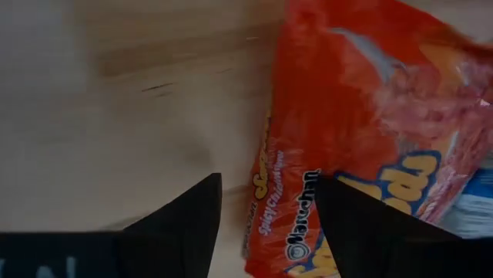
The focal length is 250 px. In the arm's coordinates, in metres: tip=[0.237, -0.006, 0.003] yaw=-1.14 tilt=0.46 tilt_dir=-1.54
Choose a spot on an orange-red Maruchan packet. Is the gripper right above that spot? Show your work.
Orange-red Maruchan packet: at (380, 116)
Spot straight below the gripper: (271, 184)
Offset right in the image: about 0.045 m
Offset up in the image: about 0.029 m
Image right, in the arm's axes = (cos(yaw), sin(yaw)) = (cos(-1.14), sin(-1.14)) = (0.418, -0.909)
Image up, in the arm's axes = (-sin(yaw), cos(yaw)) = (0.909, 0.418)
Move = offset right * image right + offset up * image up = 0.045 * (0.418, -0.909) + 0.029 * (0.909, 0.418) = (0.045, -0.029) m
New position = tip + move = (0.237, -0.006) + (0.045, -0.029) = (0.282, -0.035) m
Length of the move = sqrt(0.045^2 + (-0.029)^2) = 0.054 m
Lined up (within 0.02 m)? 0.054 >= 0.02, so no
